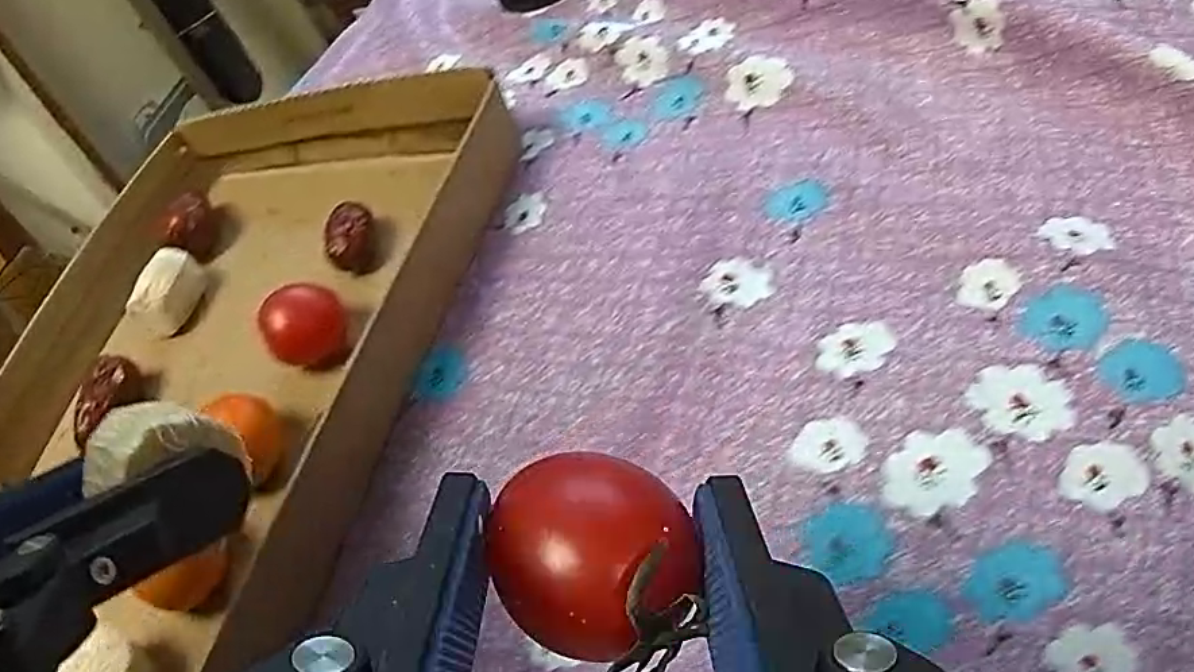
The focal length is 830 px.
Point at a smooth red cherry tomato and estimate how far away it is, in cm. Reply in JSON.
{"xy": [567, 533], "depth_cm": 10.8}
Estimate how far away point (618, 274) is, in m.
0.268
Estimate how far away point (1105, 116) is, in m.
0.227
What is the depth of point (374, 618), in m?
0.087
